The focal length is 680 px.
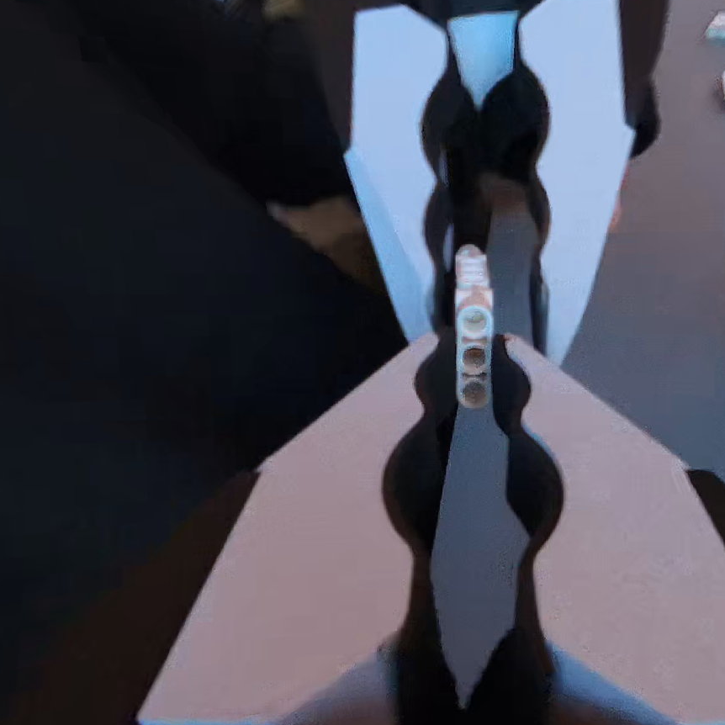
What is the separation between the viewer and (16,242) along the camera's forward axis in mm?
258

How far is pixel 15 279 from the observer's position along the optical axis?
25.4 centimetres

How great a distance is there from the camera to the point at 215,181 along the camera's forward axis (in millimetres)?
321

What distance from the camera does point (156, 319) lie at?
0.282m

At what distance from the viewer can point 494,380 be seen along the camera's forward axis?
135 mm

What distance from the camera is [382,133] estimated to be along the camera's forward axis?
7.02 inches

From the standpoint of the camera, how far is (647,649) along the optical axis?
0.064 meters

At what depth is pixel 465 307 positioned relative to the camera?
136 millimetres
